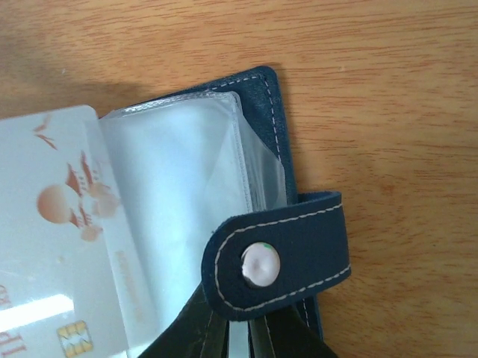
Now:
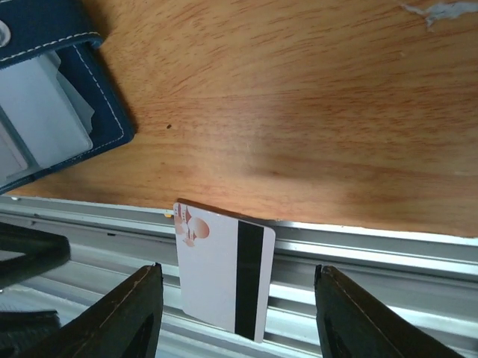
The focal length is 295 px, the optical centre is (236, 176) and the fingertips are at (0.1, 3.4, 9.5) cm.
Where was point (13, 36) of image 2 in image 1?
[282, 269]
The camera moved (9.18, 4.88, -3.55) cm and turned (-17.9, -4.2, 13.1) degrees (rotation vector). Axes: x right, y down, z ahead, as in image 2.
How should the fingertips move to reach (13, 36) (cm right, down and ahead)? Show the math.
Match in image 1: (282, 269)
Lens distortion: small
With the camera's turn undone = (282, 269) rotated by (17.9, 4.2, -13.1) degrees = (311, 161)
Parallax in x = 311 − 13 = 298 px
Pixels from centre = 311 − 236 = 75 px
Depth = (focal length × move right − pixels from centre × move ahead) ÷ parallax = (295 × 9.18 − 75 × (-3.55)) ÷ 298 = (2708.1 − (-266.25)) ÷ 298 = 2974.35 ÷ 298 = 10.0 cm
Right of the camera ≈ -7.7 cm
Down from the camera ≈ -4.8 cm
From the fingertips = (right, down, depth) − fingertips = (-7.7, -4.8, 10.0) − (0.1, 3.4, 9.5) = (-7.8, -8.2, 0.5) cm
Between the fingers? no
